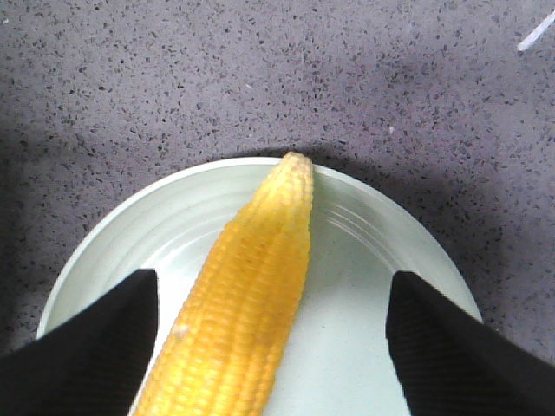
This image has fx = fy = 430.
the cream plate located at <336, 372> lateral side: right
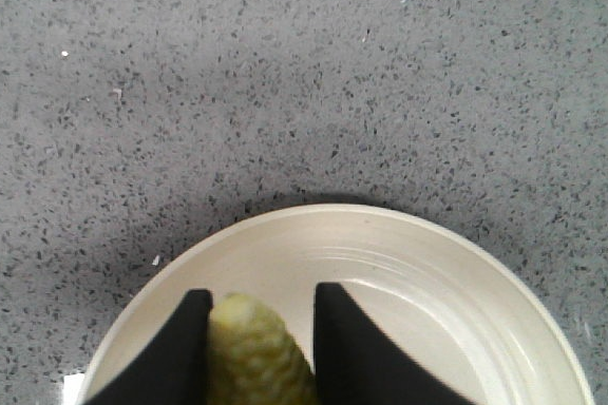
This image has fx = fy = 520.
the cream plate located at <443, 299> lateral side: right
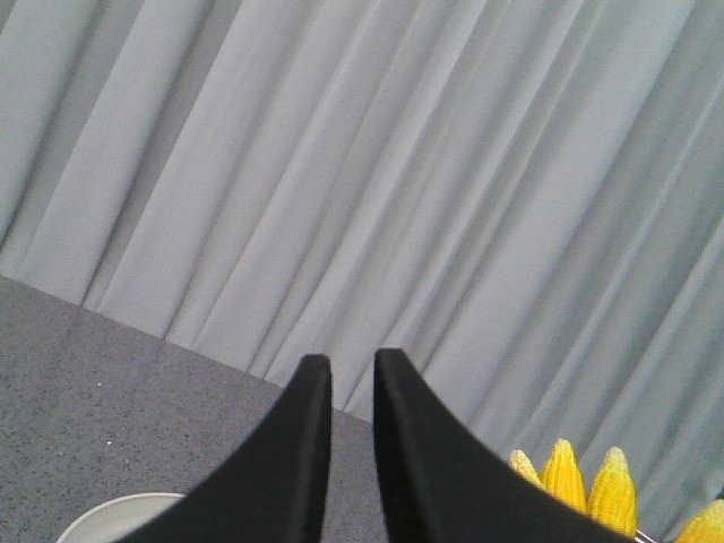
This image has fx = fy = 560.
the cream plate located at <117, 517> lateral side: left
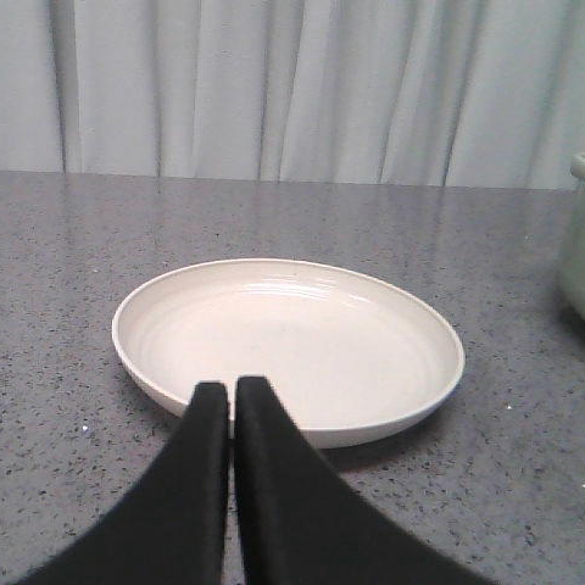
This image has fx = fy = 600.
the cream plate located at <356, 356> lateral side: right
